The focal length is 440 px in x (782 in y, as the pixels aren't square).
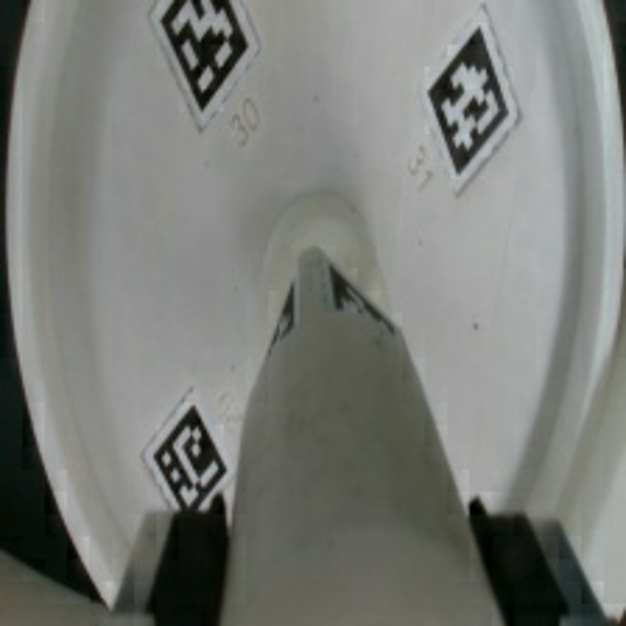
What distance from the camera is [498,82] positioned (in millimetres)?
148

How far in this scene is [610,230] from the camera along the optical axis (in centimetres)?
14.5

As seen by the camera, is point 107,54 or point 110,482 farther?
point 110,482

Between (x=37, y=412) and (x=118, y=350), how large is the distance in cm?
2.7

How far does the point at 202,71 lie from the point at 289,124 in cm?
2.9

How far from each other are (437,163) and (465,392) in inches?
1.99

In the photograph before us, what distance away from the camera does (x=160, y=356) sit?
0.523 feet

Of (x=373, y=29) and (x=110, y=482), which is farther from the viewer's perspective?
(x=110, y=482)

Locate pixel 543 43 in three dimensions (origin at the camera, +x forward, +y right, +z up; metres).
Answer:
(0.145, 0.074, 0.049)

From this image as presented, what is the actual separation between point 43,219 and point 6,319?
3.3 cm

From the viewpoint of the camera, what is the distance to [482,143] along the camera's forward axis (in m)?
0.15

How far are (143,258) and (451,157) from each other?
4.24 inches

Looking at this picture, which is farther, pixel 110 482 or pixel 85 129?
pixel 110 482

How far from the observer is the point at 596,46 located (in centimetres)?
13.5

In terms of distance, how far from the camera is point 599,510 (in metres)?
0.15

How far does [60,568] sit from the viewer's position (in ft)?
0.58

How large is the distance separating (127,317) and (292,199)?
0.06 meters

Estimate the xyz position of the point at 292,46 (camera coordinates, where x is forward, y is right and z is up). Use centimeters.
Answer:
(14.3, -0.8, 4.8)

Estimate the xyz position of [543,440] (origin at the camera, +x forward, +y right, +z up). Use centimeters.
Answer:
(16.8, 8.6, -2.8)

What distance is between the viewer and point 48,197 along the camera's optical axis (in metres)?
0.14

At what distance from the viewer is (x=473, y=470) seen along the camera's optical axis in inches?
6.77
